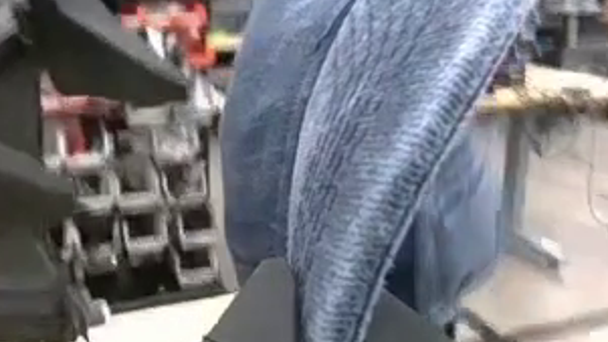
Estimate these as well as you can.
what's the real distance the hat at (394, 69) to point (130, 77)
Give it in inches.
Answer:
~5.7 inches
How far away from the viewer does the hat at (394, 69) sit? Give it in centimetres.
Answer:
~9.1 centimetres
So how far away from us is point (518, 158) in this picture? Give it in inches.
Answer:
~119.8 inches
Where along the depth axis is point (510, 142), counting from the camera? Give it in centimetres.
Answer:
~303.5 centimetres
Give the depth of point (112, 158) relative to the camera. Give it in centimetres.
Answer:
~218.2 centimetres
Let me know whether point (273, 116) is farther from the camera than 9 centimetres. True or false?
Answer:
True
